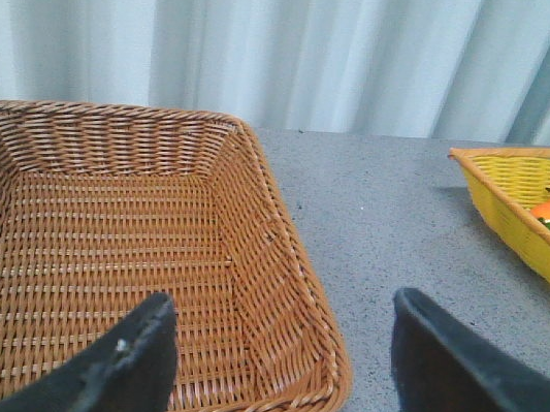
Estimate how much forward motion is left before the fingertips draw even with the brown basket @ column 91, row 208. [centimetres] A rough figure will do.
31
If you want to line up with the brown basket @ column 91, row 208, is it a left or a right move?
left
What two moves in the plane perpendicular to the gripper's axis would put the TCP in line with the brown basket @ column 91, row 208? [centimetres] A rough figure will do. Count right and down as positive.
[-16, 8]
